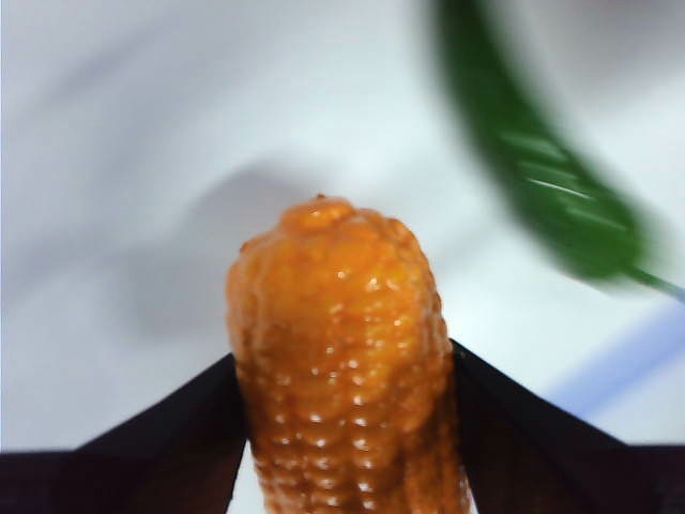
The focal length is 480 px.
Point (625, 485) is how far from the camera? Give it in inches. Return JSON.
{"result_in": 2.3}
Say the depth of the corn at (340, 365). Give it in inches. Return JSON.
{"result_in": 3.6}
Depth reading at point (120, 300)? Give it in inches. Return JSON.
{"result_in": 6.6}
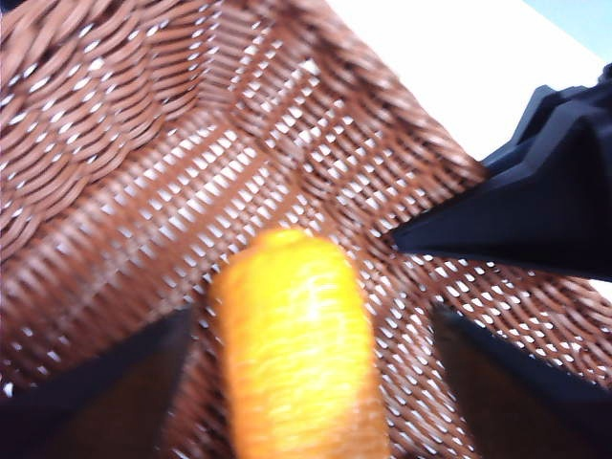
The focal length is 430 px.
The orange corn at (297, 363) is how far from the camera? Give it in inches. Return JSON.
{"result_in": 6.3}
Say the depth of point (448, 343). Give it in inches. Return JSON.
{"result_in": 4.6}
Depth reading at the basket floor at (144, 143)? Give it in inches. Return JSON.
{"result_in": 7.7}
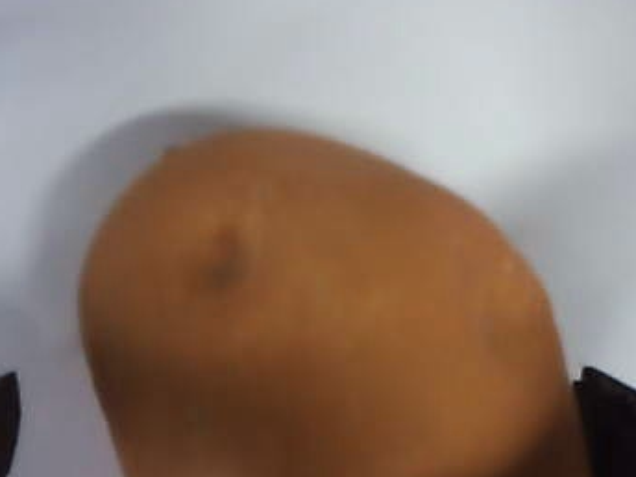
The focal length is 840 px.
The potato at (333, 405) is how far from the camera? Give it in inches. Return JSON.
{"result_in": 4.0}
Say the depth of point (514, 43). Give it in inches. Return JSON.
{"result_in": 6.7}
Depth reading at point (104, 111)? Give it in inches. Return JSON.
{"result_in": 6.1}
